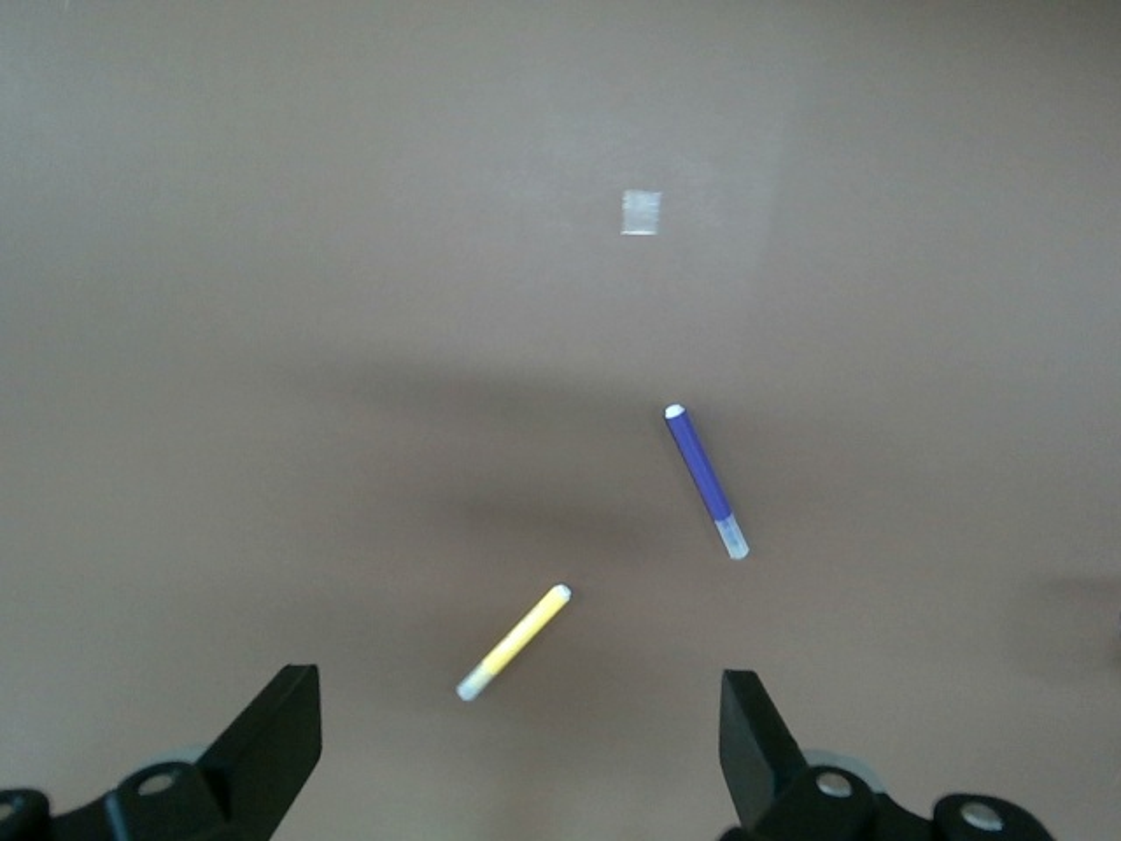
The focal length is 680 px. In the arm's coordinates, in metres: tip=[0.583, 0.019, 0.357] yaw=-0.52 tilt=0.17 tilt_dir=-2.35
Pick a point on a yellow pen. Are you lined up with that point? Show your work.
Yellow pen: pixel (517, 642)
Spot straight below the gripper: (572, 391)
Gap right in the image ≈ -0.047 m
Gap up in the image ≈ -0.207 m
Image right, in the arm's axes = (cos(yaw), sin(yaw)) = (cos(-0.52), sin(-0.52)) = (0.868, -0.497)
Image up, in the arm's axes = (-sin(yaw), cos(yaw)) = (0.497, 0.868)
Move = gap right · image right + gap up · image up = -0.047 · (0.868, -0.497) + (-0.207) · (0.497, 0.868) = (-0.144, -0.156) m
Target = tip + move = (0.583, 0.019) + (-0.144, -0.156) = (0.439, -0.137) m
Length of the move = √((-0.144)² + (-0.156)²) = 0.212 m
Lined up (within 0.02 m)? 0.212 ≥ 0.02, so no
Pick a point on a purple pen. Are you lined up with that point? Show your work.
Purple pen: pixel (703, 480)
Spot straight below the gripper: (572, 391)
Gap right in the image ≈ 0.098 m
Gap up in the image ≈ -0.067 m
Image right, in the arm's axes = (cos(yaw), sin(yaw)) = (cos(-0.52), sin(-0.52)) = (0.868, -0.497)
Image up, in the arm's axes = (-sin(yaw), cos(yaw)) = (0.497, 0.868)
Move = gap right · image right + gap up · image up = 0.098 · (0.868, -0.497) + (-0.067) · (0.497, 0.868) = (0.052, -0.107) m
Target = tip + move = (0.583, 0.019) + (0.052, -0.107) = (0.635, -0.088) m
Length of the move = √(0.052² + (-0.107)²) = 0.119 m
Lined up (within 0.02 m)? 0.119 ≥ 0.02, so no
